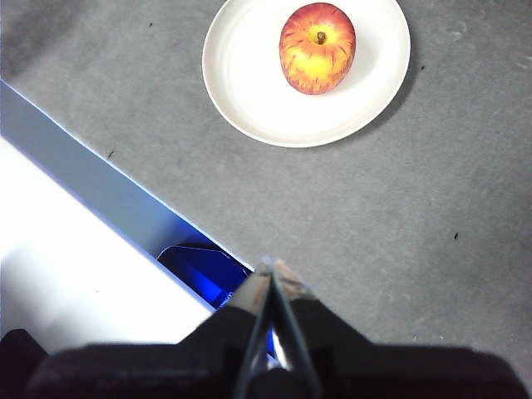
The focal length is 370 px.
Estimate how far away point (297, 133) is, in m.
0.37
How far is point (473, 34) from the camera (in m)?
0.37
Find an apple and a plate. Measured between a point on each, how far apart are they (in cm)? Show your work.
Apple: at (318, 37), depth ≈ 32.2 cm
Plate: at (248, 87), depth ≈ 39.0 cm
Offset across the image ≈ 6.9 cm
Depth offset = 39.0 - 32.2 = 6.8 cm
Distance = √(offset across the image² + depth offset²) = √(6.9² + 6.8²) = 9.7 cm
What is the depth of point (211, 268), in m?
1.00
